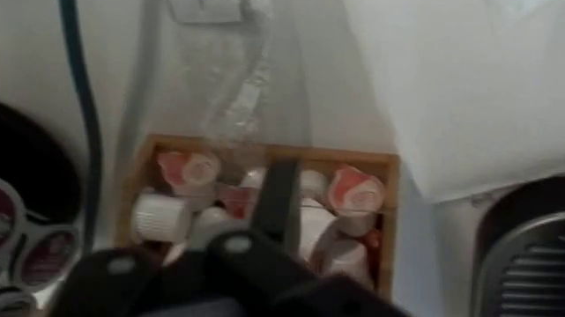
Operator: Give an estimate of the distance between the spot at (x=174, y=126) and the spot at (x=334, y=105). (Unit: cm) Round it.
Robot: About 11 centimeters.
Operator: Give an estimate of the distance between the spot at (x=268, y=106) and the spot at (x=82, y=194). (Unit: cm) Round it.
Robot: About 16 centimeters.
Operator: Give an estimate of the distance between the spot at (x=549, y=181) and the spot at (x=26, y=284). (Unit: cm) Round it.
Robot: About 33 centimeters.
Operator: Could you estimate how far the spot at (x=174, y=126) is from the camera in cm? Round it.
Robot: Somewhere near 44 centimeters.
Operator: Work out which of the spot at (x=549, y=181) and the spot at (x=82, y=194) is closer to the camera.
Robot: It's the spot at (x=549, y=181).
